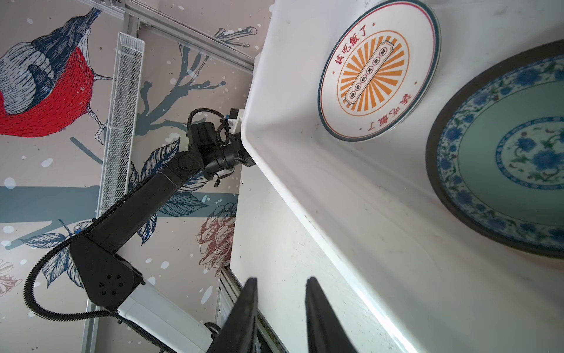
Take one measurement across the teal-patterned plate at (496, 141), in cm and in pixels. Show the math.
Real size ≈ 14.2 cm
Opposite edges: (494, 66), (494, 240)
Size in the image = 240 - 66 = 174 px
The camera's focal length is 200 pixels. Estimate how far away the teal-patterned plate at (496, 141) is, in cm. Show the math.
Depth = focal length * real size / size in the image = 200 * 14.2 / 174 = 16.3 cm
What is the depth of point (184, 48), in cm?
63.1
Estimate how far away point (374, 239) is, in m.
0.186
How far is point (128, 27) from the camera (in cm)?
53.2
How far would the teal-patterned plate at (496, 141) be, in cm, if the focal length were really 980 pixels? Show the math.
Depth = focal length * real size / size in the image = 980 * 14.2 / 174 = 80.0 cm
